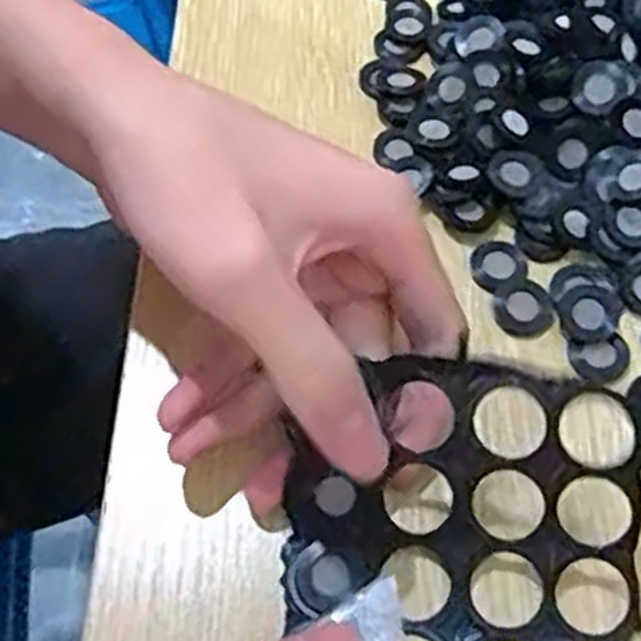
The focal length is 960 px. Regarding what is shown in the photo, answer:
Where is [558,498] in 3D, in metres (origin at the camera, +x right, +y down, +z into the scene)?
(0.063, 0.047, 0.256)

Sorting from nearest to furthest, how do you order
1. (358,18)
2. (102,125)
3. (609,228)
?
(102,125), (609,228), (358,18)

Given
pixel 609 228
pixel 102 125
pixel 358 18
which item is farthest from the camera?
pixel 358 18

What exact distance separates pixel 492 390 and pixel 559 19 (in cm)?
15.7

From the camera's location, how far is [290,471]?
0.879ft

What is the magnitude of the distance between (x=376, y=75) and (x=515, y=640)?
203mm

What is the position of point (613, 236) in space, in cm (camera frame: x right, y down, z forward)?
(9.7, -2.8, 31.3)

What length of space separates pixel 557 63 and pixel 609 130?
31 mm

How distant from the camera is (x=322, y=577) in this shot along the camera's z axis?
0.865 ft

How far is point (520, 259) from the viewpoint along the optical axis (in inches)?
12.32

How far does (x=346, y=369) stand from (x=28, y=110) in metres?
0.123

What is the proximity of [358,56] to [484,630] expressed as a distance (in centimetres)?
21.3

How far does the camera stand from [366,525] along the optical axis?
0.268 meters

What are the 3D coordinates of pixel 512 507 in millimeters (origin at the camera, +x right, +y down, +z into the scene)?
(55, 52, 273)

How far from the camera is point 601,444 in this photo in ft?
0.840

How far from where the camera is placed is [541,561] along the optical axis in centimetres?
26.1

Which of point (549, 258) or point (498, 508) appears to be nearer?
point (498, 508)

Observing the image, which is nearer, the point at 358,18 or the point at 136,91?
the point at 136,91

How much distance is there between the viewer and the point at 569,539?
0.845 feet

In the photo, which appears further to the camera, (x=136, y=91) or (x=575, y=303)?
(x=575, y=303)

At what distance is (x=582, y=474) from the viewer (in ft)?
0.829

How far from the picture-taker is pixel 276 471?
0.877 ft
